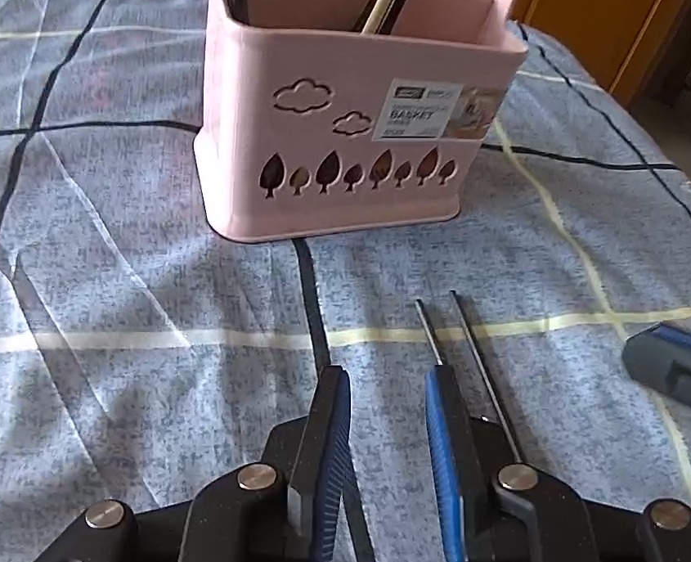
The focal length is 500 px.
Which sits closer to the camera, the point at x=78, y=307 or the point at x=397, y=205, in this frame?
point at x=78, y=307
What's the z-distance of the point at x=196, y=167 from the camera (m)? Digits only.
0.274
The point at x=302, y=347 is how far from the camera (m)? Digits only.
0.215
